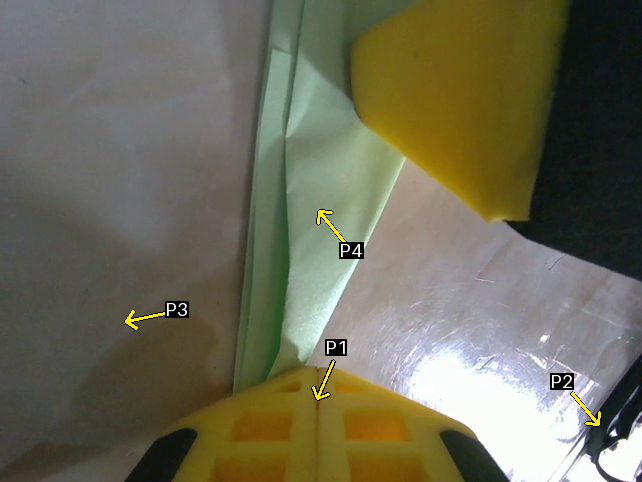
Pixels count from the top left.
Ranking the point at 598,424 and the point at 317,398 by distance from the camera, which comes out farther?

the point at 598,424

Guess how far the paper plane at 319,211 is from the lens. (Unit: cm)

about 8.1 cm

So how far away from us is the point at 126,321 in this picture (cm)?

about 6.5 cm

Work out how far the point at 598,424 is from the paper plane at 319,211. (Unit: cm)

about 36.4 cm

